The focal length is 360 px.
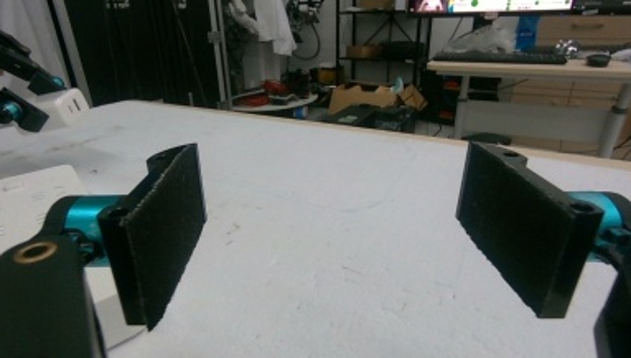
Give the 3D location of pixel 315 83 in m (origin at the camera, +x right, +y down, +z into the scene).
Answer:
(-0.003, -0.904, 3.405)

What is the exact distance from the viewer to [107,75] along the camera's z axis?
5.654 feet

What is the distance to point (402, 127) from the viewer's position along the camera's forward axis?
1788mm

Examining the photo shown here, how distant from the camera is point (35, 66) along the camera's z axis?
1.148 feet

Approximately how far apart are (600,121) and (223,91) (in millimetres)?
2296

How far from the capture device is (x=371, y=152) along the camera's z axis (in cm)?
40.7

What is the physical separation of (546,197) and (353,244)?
6.98 inches

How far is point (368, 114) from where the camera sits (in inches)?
71.22

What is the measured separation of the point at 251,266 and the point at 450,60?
1363 millimetres

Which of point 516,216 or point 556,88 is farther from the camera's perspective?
point 556,88

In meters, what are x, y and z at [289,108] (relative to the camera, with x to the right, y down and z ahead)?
(-0.227, -0.603, 3.056)

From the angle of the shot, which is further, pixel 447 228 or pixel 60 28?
pixel 60 28

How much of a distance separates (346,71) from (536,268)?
352.6 centimetres

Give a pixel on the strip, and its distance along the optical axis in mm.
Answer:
(2, 210), 239 mm

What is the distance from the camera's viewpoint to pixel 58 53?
154.0cm

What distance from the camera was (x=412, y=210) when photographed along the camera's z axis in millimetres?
289

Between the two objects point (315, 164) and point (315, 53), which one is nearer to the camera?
point (315, 164)

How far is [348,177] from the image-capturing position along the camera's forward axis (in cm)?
35.0
